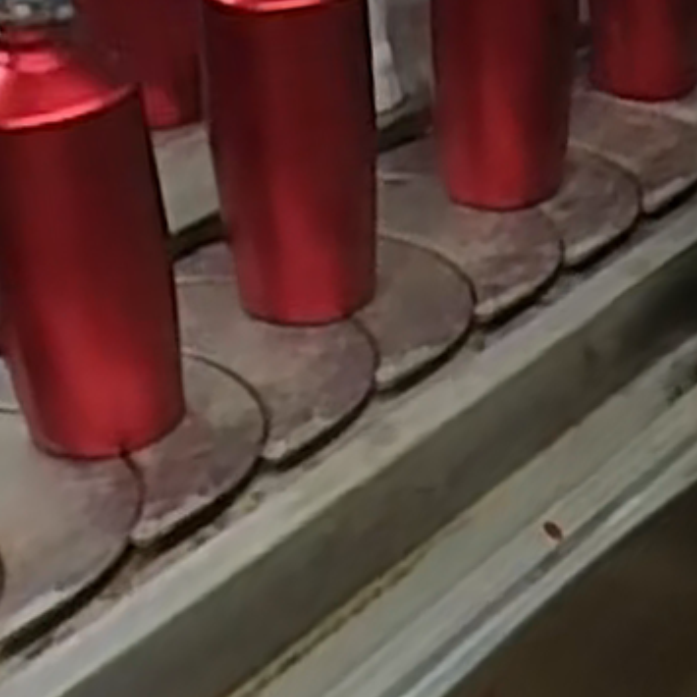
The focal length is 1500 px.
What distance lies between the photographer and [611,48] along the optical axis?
103.2cm

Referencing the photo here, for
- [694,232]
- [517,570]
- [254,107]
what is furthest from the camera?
[694,232]

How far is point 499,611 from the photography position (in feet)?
2.068

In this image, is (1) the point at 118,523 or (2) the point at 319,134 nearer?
(1) the point at 118,523

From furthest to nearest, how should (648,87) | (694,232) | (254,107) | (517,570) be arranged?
(648,87) → (694,232) → (254,107) → (517,570)

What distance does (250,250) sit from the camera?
0.796 metres

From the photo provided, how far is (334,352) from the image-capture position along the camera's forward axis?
769 millimetres

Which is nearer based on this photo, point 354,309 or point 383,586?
point 383,586

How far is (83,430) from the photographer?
0.714 meters

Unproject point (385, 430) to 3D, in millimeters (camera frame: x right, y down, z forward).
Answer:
(17, 38, 700)

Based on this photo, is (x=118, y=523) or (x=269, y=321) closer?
(x=118, y=523)

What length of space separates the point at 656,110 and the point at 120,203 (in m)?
0.438

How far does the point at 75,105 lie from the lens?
64.4cm

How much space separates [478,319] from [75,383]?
0.690ft

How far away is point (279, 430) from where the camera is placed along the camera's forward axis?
0.712 meters

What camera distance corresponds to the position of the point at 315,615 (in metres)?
0.687

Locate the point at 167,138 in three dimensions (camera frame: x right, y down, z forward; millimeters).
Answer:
(-113, -132, 996)

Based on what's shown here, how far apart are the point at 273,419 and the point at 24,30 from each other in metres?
0.202

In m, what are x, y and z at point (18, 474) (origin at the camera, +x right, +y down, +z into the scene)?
(-0.150, 0.058, 0.707)

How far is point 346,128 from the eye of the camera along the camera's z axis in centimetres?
76.8

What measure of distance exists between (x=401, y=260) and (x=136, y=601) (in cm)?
29.9

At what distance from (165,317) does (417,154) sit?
0.321 meters

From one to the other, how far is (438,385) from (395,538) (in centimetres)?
7.8
